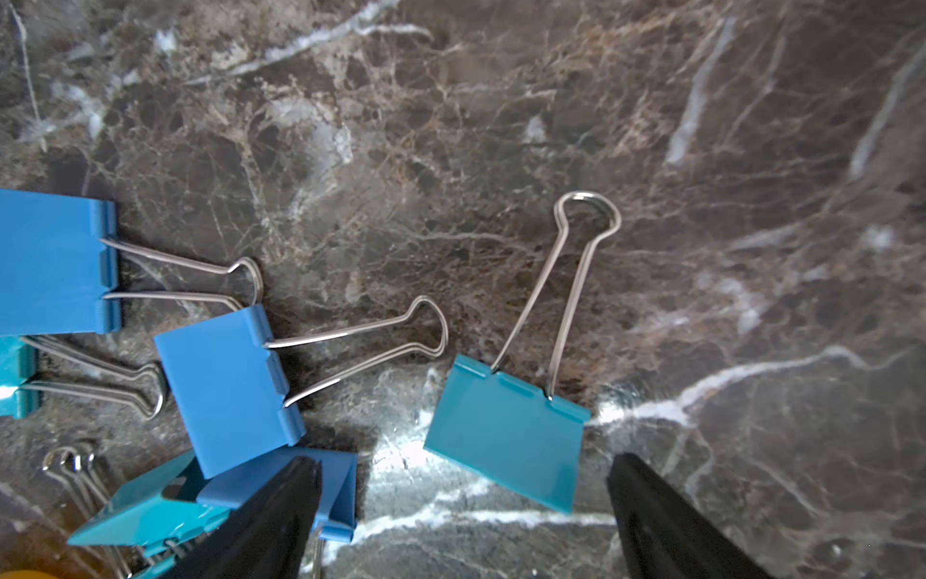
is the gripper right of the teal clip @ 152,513 Yes
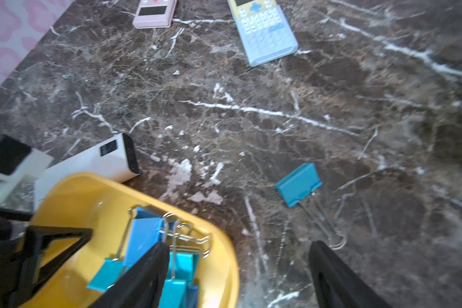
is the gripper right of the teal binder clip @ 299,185 No
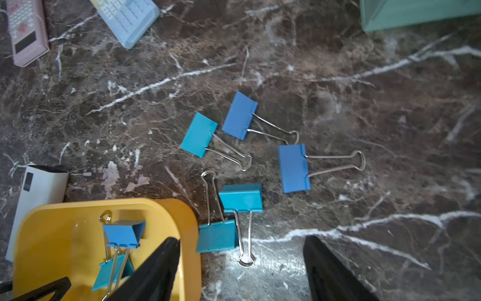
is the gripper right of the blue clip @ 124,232 Yes
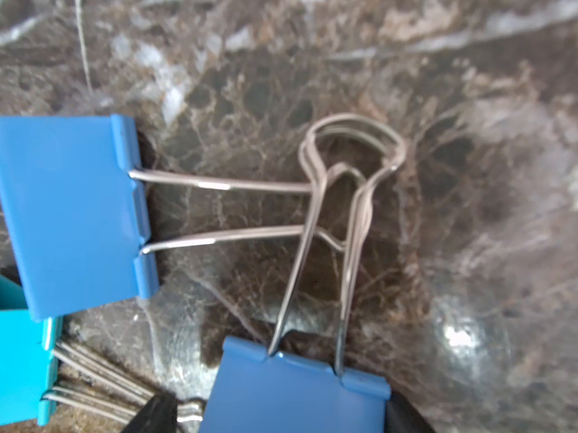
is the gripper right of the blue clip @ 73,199 Yes
